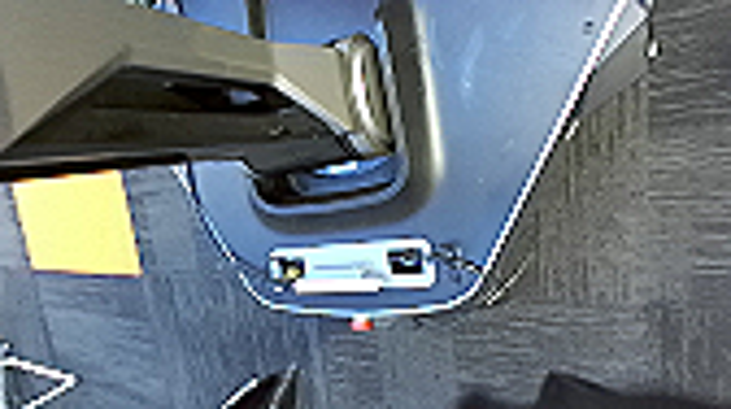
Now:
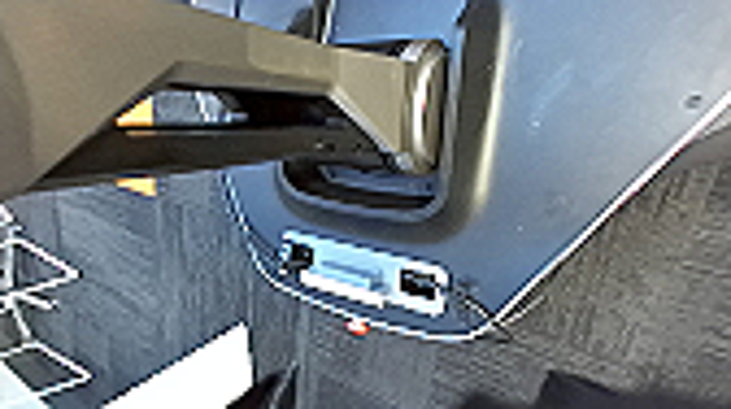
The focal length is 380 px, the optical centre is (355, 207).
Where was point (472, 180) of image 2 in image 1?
[426, 147]
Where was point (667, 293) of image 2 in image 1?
[644, 227]
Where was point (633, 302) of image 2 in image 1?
[617, 245]
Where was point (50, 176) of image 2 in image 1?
[25, 140]
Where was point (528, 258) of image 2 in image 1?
[496, 204]
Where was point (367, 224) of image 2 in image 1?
[345, 217]
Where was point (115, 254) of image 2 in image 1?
[112, 347]
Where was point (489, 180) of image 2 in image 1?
[442, 144]
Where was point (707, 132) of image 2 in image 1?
[609, 51]
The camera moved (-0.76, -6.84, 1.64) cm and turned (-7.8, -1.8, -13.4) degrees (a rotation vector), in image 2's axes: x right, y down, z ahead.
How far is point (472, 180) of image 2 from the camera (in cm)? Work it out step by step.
Same point in image 1: (426, 147)
Lens distortion: small
Corrected for the turn = (426, 147) rotated by (7.8, 1.8, 13.4) degrees = (459, 113)
Shift in y = 113 − 180 = -67 px
Pixels from centre = 113 − 207 = -94 px
Depth = (focal length × move down − pixels from centre × move ahead) ÷ shift = (380 × (-6.84) − (-94) × 1.64) ÷ (-67) = (-2599.2 − (-154.16)) ÷ (-67) = -2445.04 ÷ (-67) = 36.5 cm
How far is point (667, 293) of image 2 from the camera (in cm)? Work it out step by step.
Same point in image 1: (644, 227)
Lens distortion: small
Corrected for the turn = (644, 227) rotated by (7.8, 1.8, 13.4) degrees = (653, 244)
Shift in y = 244 − 293 = -49 px
Pixels from centre = 244 − 207 = 37 px
Depth = (focal length × move down − pixels from centre × move ahead) ÷ shift = (380 × (-6.84) − 37 × 1.64) ÷ (-49) = (-2599.2 − 60.68) ÷ (-49) = -2659.88 ÷ (-49) = 54.3 cm
